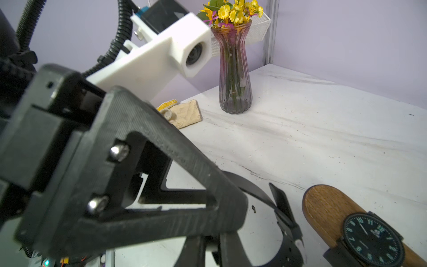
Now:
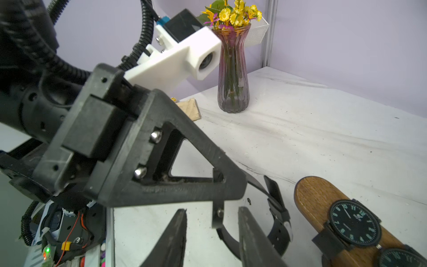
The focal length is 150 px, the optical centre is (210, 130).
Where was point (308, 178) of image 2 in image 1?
[317, 187]
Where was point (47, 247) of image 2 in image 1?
[46, 260]
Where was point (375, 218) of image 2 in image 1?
[396, 235]
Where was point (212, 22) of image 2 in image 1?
[211, 20]
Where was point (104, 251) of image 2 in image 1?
[104, 263]
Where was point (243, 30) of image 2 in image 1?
[244, 27]
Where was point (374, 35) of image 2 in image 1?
[385, 27]
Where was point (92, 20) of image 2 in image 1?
[89, 24]
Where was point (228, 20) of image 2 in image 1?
[228, 17]
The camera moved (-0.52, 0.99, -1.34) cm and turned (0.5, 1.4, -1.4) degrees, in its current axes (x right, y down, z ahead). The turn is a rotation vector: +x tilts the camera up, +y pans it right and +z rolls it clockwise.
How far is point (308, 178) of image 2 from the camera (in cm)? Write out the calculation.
In image 1: (317, 187)
Lens distortion: small
Without the rotation = (317, 187) rotated by (-0.5, -1.4, 1.4) degrees = (311, 190)
Disparity in y = 190 - 178 = 12 px
Pixels from centre = 190 - 130 = 60 px
Depth = (focal length * move down - pixels from centre * move ahead) / disparity = (150 * 0.99 - 60 * (-1.34)) / 12 = (148.5 - (-80.4)) / 12 = 228.9 / 12 = 19.1 cm
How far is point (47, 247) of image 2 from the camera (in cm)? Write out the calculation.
In image 1: (46, 260)
Lens distortion: small, but non-square pixels can throw off triangulation
Estimated depth: about 23.6 cm
